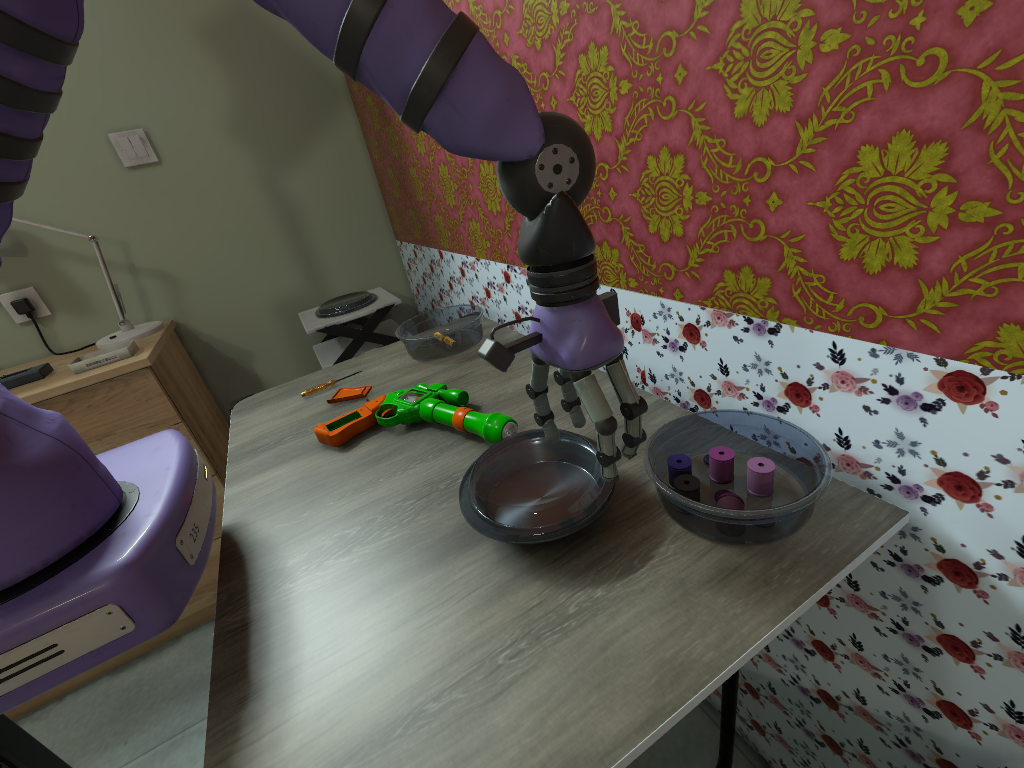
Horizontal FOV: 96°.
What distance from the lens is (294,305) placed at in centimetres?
162.7

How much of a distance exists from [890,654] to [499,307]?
2.928 ft

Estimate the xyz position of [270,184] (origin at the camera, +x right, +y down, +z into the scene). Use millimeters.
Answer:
(-777, -642, 1482)

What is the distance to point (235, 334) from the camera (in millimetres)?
1569

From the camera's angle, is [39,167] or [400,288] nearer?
[39,167]

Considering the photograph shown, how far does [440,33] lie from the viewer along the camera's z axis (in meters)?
0.28

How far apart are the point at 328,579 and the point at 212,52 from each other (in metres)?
1.57

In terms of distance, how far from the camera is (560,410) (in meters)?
0.69

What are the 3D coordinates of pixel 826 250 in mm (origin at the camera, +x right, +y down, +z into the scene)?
(281, -119, 412)

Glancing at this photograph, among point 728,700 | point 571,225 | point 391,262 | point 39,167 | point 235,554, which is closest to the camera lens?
point 571,225

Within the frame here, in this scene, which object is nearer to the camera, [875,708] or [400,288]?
[875,708]

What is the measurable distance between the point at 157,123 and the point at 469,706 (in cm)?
168.9

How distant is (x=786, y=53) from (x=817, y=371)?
0.935 ft

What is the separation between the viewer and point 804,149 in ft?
1.30

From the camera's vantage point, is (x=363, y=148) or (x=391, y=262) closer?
(x=363, y=148)

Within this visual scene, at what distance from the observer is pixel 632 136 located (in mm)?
553

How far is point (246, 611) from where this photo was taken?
0.47m

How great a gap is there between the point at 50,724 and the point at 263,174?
1.64 metres

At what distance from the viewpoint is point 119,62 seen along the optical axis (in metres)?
1.24

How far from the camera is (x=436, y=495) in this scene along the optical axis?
57.7cm

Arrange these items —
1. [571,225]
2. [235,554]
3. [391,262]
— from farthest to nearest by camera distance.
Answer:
[391,262], [235,554], [571,225]

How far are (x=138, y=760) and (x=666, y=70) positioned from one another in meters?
1.71

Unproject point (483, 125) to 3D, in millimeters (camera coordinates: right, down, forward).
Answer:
(-19, -172, 306)
